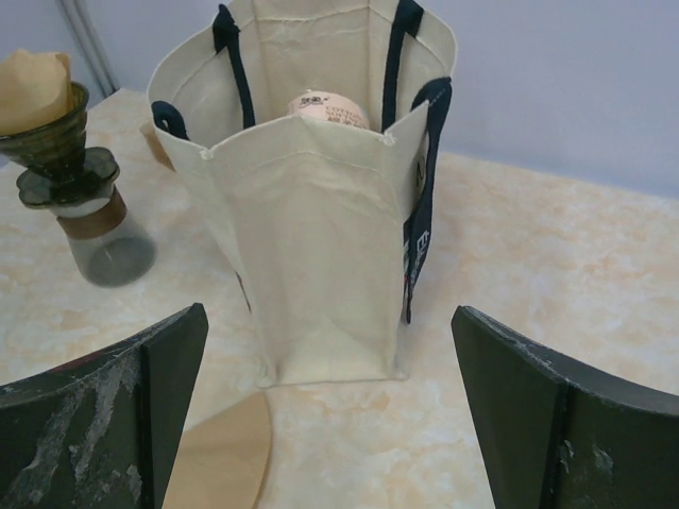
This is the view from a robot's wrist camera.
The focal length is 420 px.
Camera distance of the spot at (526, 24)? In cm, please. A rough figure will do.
51
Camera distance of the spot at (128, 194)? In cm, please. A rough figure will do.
60
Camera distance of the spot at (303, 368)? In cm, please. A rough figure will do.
41
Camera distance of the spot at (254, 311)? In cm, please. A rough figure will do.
33
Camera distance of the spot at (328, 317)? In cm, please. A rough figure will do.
38
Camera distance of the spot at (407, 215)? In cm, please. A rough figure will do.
33
